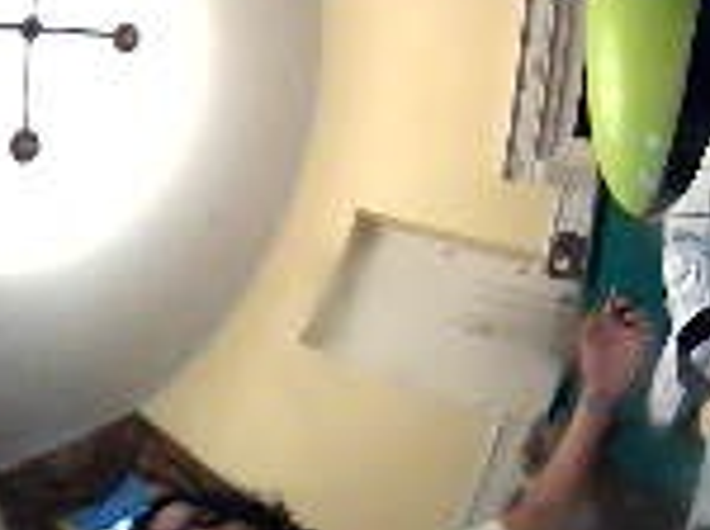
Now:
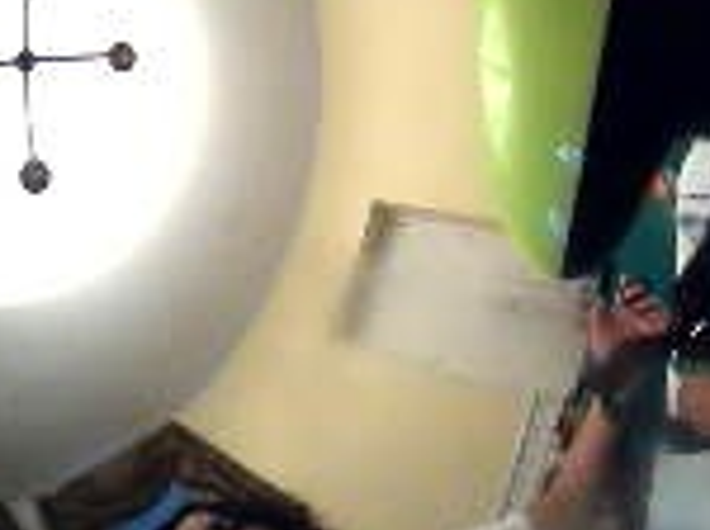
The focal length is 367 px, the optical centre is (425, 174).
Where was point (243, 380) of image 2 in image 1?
[210, 376]
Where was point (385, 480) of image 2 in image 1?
[347, 488]
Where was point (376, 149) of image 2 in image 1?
[366, 157]
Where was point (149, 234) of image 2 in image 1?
[130, 218]
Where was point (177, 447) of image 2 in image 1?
[137, 438]
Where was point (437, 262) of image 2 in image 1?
[413, 276]
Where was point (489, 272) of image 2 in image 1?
[465, 289]
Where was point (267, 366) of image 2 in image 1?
[236, 364]
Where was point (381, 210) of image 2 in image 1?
[362, 218]
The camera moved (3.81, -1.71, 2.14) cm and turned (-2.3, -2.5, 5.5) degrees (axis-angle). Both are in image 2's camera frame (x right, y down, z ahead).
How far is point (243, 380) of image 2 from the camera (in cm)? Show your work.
In image 1: (210, 376)
Lens distortion: too large to triangulate
Estimated depth ≈ 299.9 cm
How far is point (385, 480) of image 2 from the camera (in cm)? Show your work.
In image 1: (347, 488)
Lens distortion: too large to triangulate
Estimated depth ≈ 223.2 cm
